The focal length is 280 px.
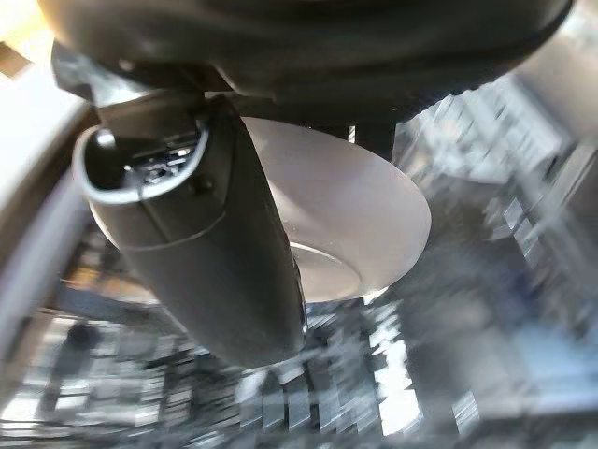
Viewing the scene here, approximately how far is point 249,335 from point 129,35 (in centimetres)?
7.1

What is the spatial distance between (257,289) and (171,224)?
0.090 ft

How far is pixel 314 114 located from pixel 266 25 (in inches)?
1.33

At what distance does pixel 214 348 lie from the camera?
84 millimetres

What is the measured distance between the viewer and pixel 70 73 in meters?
0.046

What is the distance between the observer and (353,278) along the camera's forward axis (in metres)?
0.143

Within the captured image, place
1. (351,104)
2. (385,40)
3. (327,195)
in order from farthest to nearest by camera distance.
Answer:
(327,195) > (351,104) > (385,40)

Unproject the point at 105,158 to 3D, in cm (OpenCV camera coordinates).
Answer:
(-3.6, -1.4, 5.3)

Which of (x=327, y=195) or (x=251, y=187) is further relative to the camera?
(x=327, y=195)

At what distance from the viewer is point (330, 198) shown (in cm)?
10.7

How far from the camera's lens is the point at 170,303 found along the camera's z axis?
7.1 cm

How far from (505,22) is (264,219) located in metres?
0.055

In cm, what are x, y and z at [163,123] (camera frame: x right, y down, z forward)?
(-2.5, -2.0, 5.2)

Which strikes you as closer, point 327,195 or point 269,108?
point 269,108

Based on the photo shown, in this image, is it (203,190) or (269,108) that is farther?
(269,108)

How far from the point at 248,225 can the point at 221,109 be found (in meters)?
0.024

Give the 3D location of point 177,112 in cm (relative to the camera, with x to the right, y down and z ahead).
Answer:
(-2.2, -2.2, 5.1)

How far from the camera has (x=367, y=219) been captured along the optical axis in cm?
11.6

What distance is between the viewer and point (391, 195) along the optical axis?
0.109 m

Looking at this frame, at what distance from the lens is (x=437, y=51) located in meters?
0.047

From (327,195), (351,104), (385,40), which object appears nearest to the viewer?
(385,40)

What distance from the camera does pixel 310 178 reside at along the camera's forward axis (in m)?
0.100

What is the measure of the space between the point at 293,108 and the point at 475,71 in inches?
1.53
